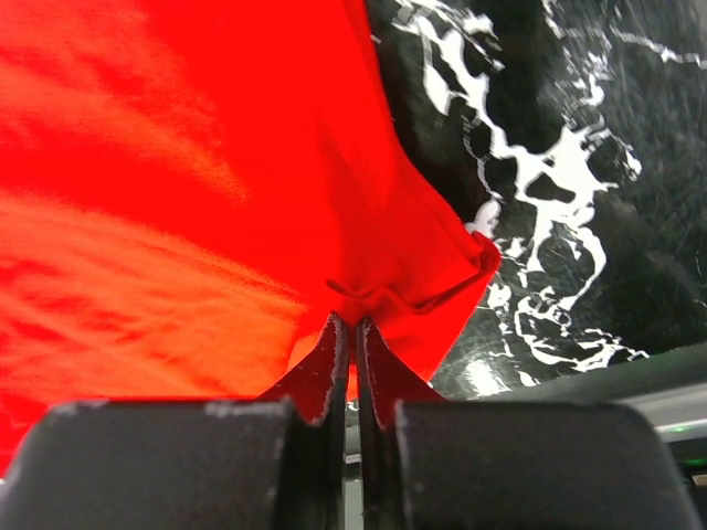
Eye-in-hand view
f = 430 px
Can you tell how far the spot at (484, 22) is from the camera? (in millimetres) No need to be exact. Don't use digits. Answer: one hundred thirty-seven millimetres
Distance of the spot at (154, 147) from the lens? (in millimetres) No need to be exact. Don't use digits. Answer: one hundred seventy-six millimetres
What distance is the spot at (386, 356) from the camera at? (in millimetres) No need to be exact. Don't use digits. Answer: one hundred five millimetres
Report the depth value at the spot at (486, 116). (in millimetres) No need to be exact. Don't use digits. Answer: one hundred fifty-one millimetres
